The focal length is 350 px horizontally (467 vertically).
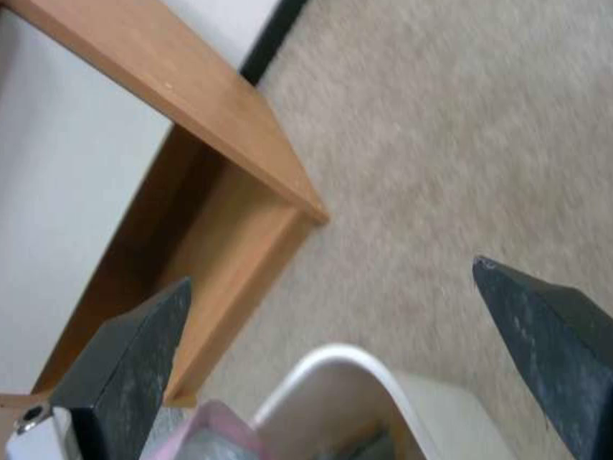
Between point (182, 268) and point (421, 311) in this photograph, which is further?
point (182, 268)

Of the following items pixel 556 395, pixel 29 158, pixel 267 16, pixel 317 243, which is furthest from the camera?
pixel 267 16

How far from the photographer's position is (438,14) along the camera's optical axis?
560 millimetres

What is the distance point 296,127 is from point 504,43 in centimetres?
36.8

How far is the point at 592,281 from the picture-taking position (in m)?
0.345

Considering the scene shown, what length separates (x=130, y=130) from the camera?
0.372 metres

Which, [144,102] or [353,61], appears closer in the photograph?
[144,102]

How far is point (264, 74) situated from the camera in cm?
80.7

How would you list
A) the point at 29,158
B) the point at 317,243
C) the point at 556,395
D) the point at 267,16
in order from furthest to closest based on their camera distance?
1. the point at 267,16
2. the point at 317,243
3. the point at 29,158
4. the point at 556,395

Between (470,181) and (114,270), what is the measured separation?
689 mm

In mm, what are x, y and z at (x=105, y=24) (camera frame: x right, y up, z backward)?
(-209, 160, -364)

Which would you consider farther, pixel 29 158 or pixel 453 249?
pixel 453 249

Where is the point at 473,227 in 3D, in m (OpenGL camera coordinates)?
(0.206, 0.002, -0.429)

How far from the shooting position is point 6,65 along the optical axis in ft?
0.958

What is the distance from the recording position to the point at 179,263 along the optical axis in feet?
2.312

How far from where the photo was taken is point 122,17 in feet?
1.372

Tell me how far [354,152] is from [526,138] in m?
0.250

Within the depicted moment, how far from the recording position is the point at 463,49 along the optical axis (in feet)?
1.680

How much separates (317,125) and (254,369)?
0.352 m

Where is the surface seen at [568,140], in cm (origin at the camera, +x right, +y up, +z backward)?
(29.5, 7.6, -39.0)

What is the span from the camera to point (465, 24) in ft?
1.719

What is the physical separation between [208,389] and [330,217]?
0.343m

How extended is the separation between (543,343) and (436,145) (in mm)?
436
